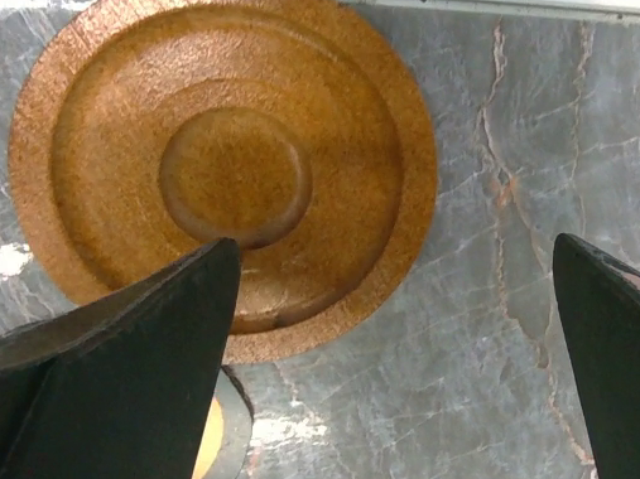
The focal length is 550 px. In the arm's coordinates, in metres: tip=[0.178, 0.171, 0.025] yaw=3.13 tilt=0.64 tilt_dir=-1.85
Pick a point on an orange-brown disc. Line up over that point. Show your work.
Orange-brown disc: at (222, 149)
Where the gripper would land: (388, 241)
Offset right in the image ~ -0.043 m
Offset up in the image ~ 0.027 m
Image right, in the arm's axes = (cos(yaw), sin(yaw)) = (cos(3.13), sin(3.13)) = (-1.000, 0.012)
Image up, in the arm's axes = (-sin(yaw), cos(yaw)) = (-0.012, -1.000)
Move = offset right * image right + offset up * image up = -0.043 * (-1.000, 0.012) + 0.027 * (-0.012, -1.000) = (0.043, -0.028) m
Goal = tip + move = (0.178, 0.171) + (0.043, -0.028) = (0.221, 0.143) m
Length of the move = sqrt(0.043**2 + (-0.028)**2) = 0.051 m
Lined up before moving (within 0.02 m)? 0.051 >= 0.02, so no
